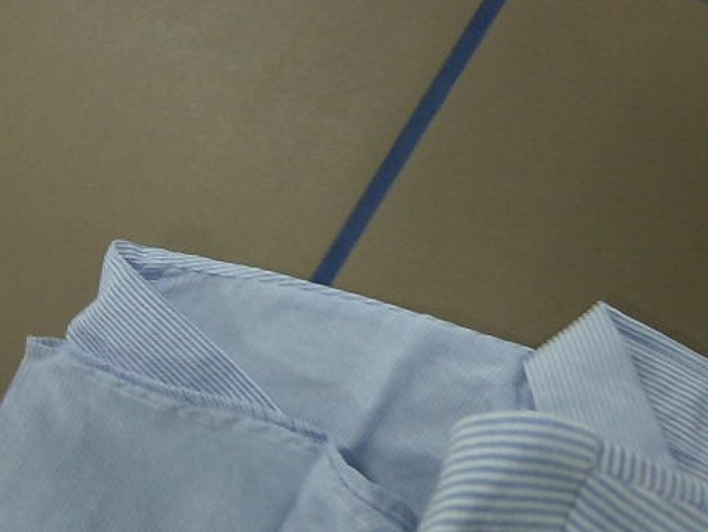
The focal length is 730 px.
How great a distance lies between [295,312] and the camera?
12.73 inches

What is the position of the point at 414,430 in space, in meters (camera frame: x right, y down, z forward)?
(0.025, 0.068, 0.305)

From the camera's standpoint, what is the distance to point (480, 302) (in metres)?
0.316

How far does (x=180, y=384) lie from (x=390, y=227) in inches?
4.65

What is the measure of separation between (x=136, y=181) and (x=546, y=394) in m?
0.217

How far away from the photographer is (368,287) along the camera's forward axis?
0.325m

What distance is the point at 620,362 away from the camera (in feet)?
0.957

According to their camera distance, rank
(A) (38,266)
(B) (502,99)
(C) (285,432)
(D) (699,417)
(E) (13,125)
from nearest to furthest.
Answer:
(D) (699,417)
(C) (285,432)
(B) (502,99)
(A) (38,266)
(E) (13,125)

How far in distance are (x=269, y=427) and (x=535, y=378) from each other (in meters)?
0.114

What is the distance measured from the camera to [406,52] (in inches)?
13.73

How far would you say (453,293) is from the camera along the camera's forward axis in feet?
1.044

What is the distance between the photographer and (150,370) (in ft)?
1.088

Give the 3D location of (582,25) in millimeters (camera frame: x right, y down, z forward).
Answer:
(107, -112, 336)

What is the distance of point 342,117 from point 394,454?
0.513ft

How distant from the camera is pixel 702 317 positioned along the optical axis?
29.8 centimetres

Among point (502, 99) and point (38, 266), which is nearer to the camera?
point (502, 99)

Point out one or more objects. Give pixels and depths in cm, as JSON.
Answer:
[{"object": "collar", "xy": [540, 493], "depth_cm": 22.4}]
